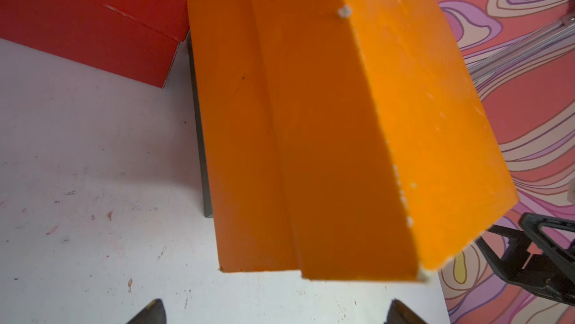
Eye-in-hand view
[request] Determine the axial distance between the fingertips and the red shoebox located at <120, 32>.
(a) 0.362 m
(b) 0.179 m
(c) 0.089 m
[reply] b
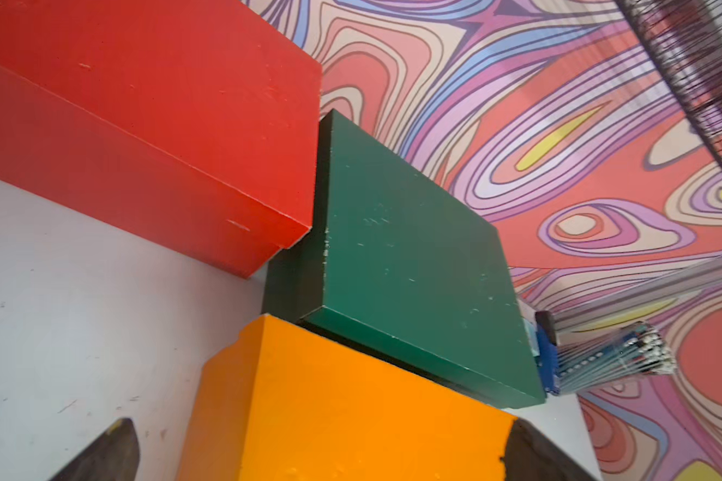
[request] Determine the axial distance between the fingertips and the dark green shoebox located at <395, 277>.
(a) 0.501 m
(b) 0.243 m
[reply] b
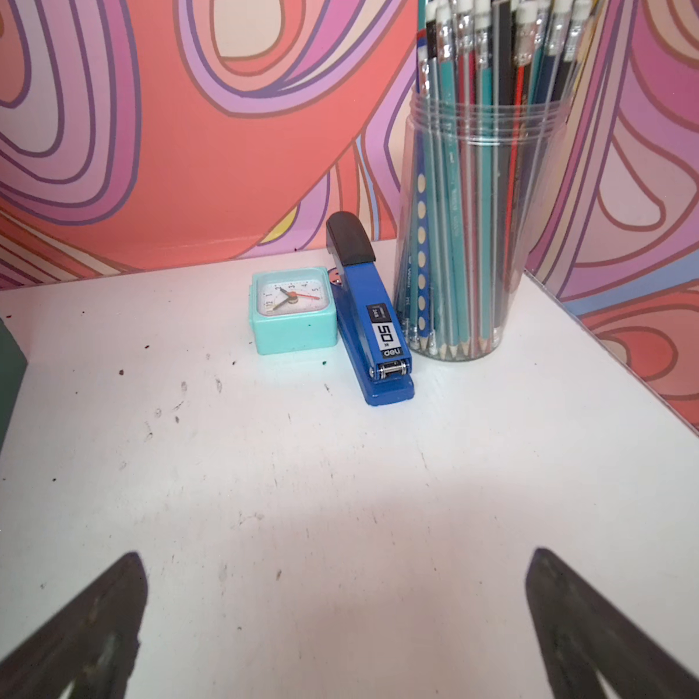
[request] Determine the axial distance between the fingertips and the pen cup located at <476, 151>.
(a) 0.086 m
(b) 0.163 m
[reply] b
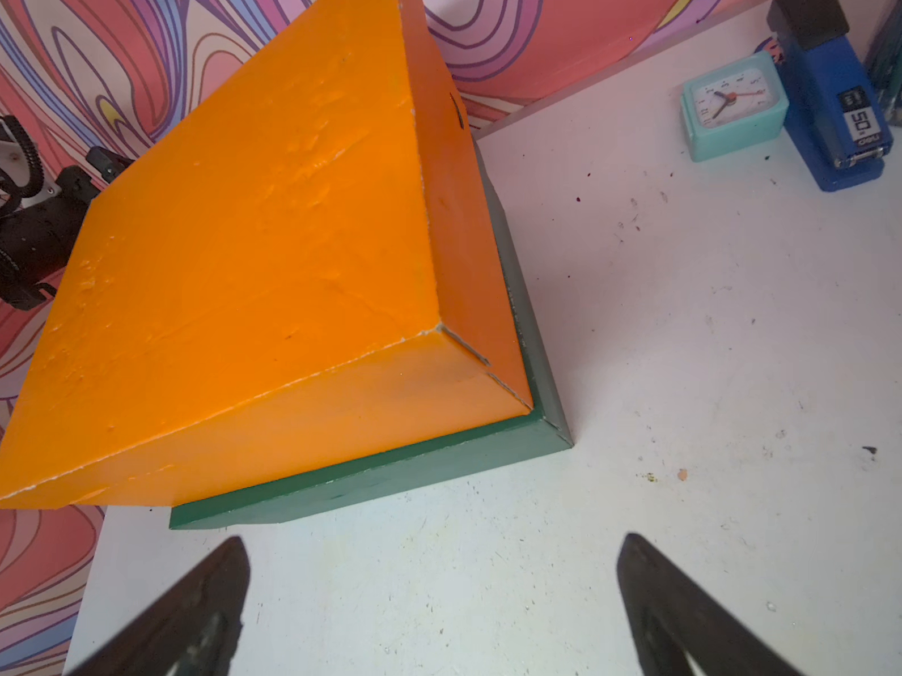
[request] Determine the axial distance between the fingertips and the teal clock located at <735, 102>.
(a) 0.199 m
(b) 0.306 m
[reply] b
